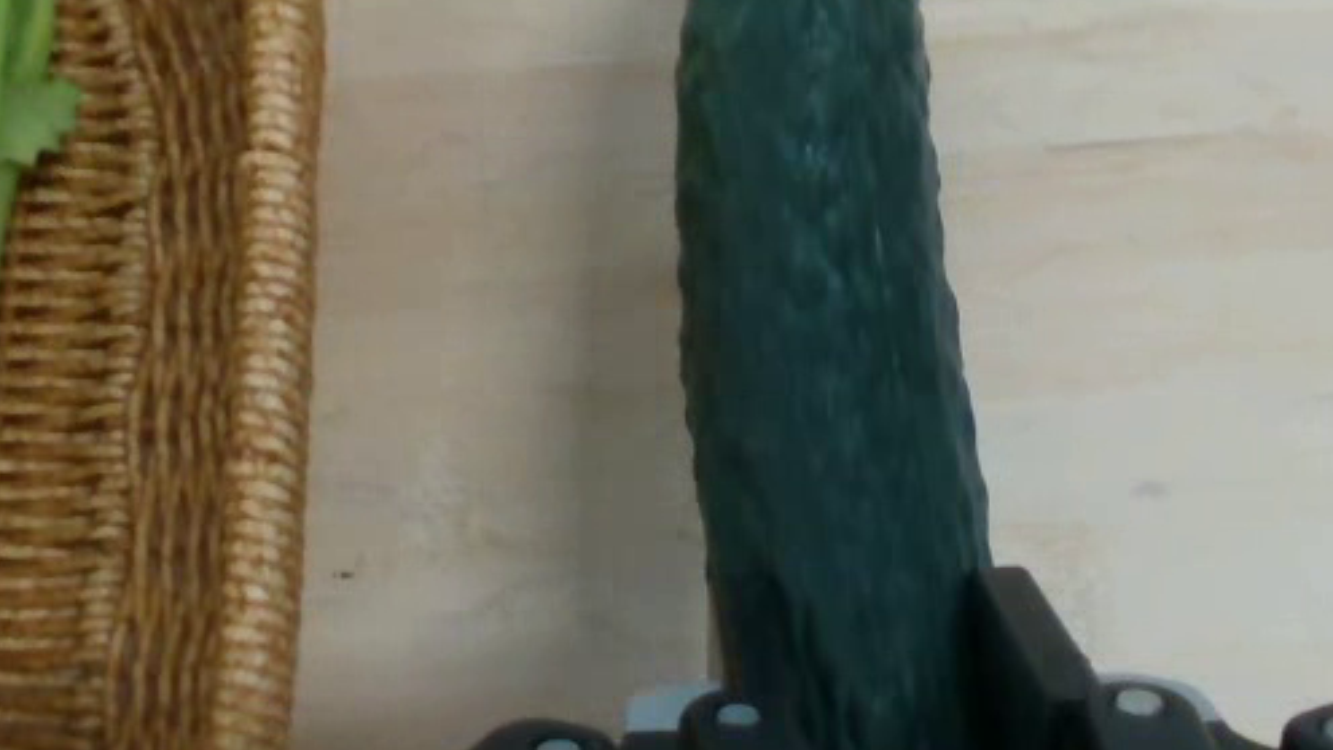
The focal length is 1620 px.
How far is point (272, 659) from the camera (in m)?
0.211
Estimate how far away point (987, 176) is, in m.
0.308
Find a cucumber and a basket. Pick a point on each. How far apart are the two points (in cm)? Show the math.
Cucumber: pixel (842, 501), depth ≈ 18.6 cm
Basket: pixel (119, 654), depth ≈ 27.9 cm
Gap in the image plane ≈ 11.4 cm
Depth gap = 27.9 − 18.6 = 9.3 cm
Total distance = √(gap in the image plane² + depth gap²) = √(11.4² + 9.3²) = 14.7 cm
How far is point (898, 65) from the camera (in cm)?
21.2
